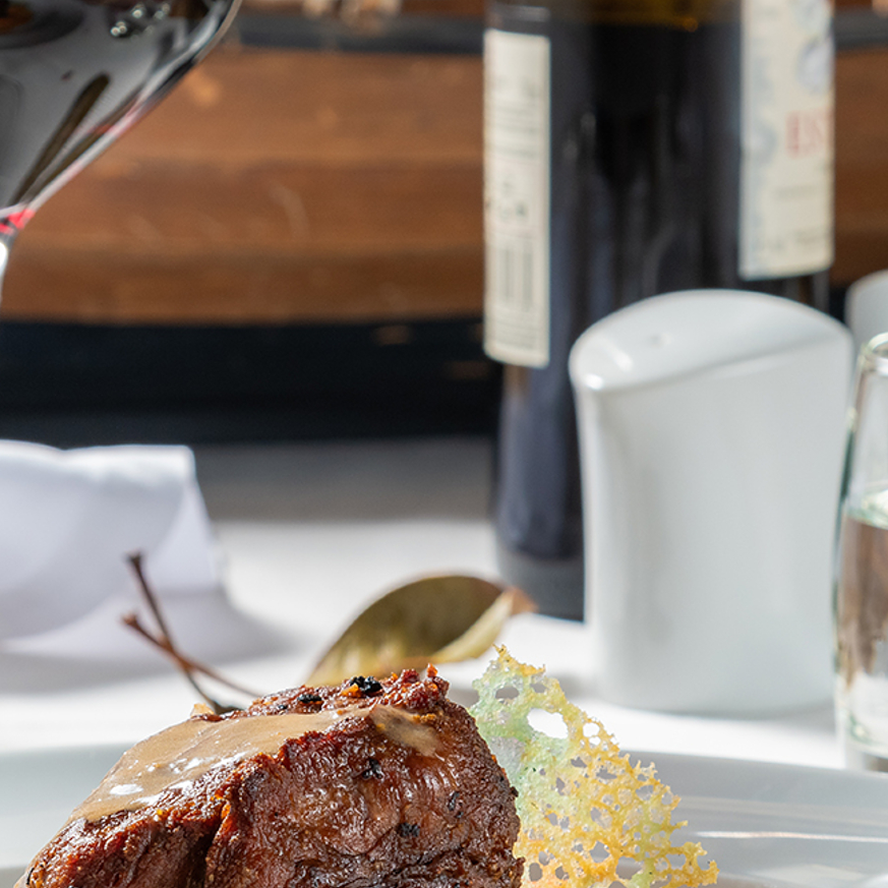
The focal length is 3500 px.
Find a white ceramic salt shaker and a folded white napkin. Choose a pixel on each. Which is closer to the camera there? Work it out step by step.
White ceramic salt shaker: pixel (711, 498), depth ≈ 75.3 cm
Folded white napkin: pixel (23, 528), depth ≈ 86.1 cm
Depths: 75.3 < 86.1
Closer to the camera: white ceramic salt shaker
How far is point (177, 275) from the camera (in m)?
1.053
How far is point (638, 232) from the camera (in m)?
0.831
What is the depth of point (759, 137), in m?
0.813
